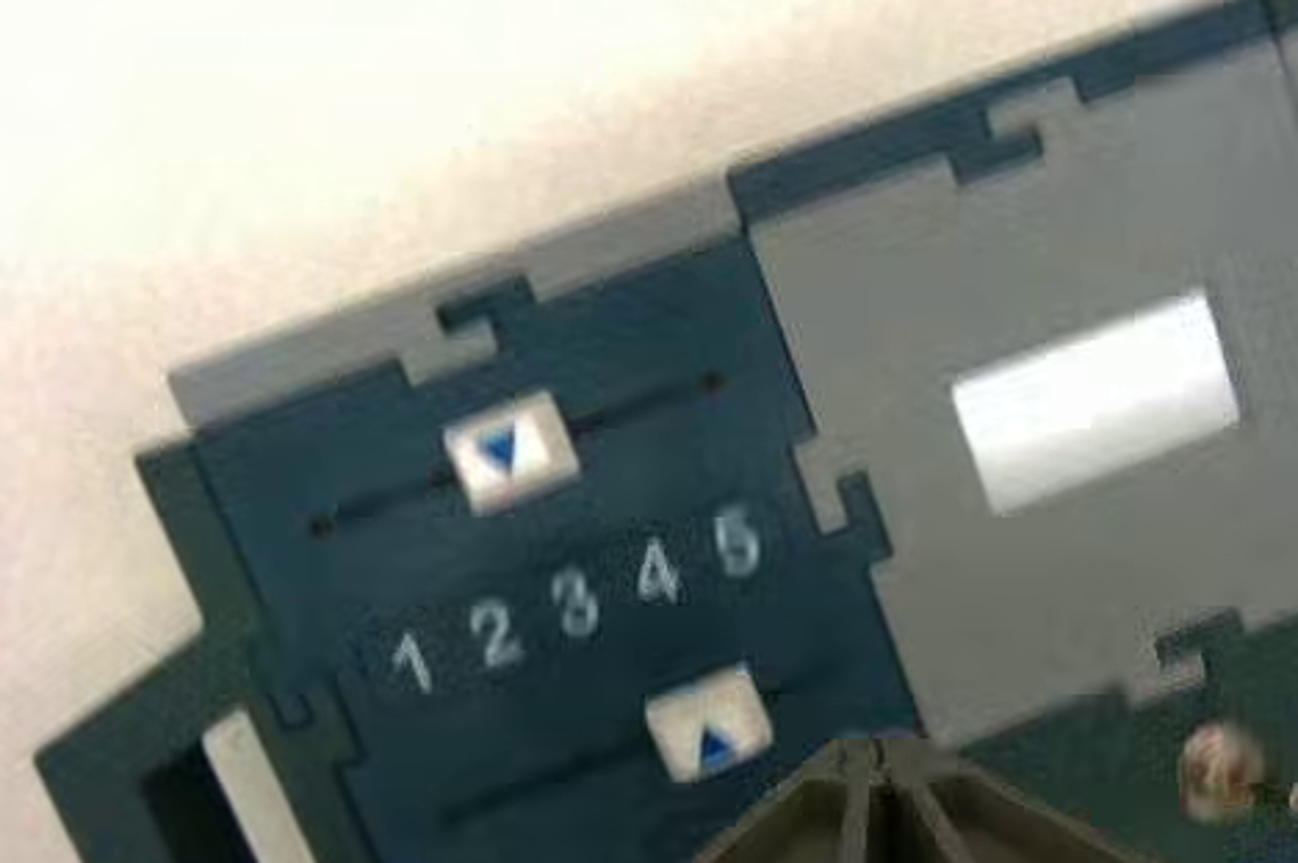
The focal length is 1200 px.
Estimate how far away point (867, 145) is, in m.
0.204
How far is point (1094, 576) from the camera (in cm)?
21.8
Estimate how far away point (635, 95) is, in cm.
28.1
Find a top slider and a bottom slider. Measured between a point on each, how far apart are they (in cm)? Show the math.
Top slider: pixel (513, 452), depth ≈ 19.0 cm
Bottom slider: pixel (709, 723), depth ≈ 20.1 cm
Offset across the image ≈ 5.4 cm
Depth offset = 20.1 − 19.0 = 1.1 cm
Straight-line distance = √(offset across the image² + depth offset²) = √(5.4² + 1.1²) = 5.5 cm
